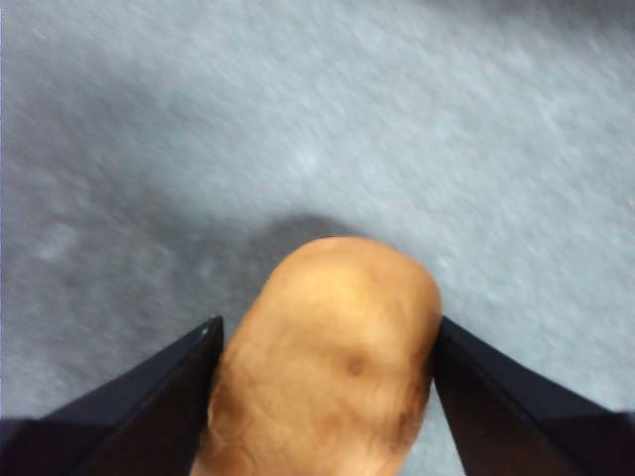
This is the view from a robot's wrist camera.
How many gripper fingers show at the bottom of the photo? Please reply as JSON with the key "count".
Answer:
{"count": 2}
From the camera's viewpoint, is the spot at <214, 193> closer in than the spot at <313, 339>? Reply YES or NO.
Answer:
NO.
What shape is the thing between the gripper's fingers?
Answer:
Rounded and oblong
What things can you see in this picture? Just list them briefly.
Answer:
An orange-tan rounded object, dark gripper fingers, a grey speckled surface
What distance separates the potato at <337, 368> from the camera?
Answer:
Approximately 102 millimeters.
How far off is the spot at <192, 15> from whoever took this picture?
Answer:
Looks like 183 millimeters.
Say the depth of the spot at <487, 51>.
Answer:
Roughly 177 millimeters from the viewpoint.
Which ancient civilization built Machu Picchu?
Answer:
Machu Picchu was built by the Inca in the 15th century.
